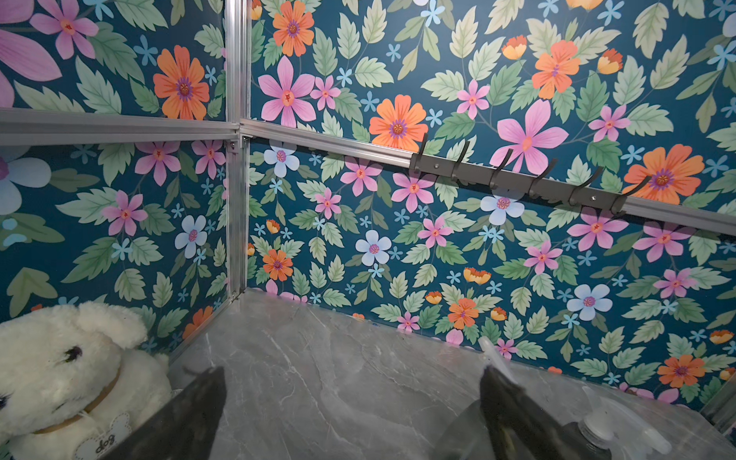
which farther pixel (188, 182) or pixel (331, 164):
pixel (331, 164)
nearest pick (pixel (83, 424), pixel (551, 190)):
pixel (83, 424)
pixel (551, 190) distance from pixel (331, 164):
17.4 inches
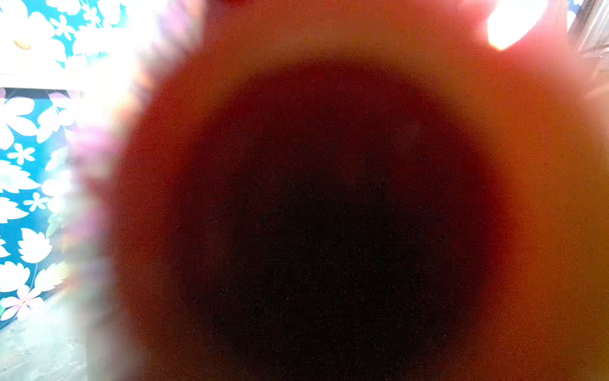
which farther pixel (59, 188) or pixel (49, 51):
pixel (59, 188)
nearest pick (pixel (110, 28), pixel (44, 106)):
pixel (44, 106)
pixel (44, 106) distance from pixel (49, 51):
3.7 inches
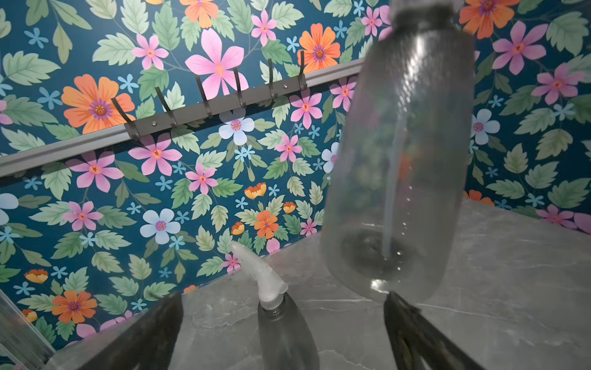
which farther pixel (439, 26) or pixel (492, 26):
pixel (492, 26)
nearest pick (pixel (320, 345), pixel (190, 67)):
pixel (320, 345)
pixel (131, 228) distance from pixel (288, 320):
17.2 inches
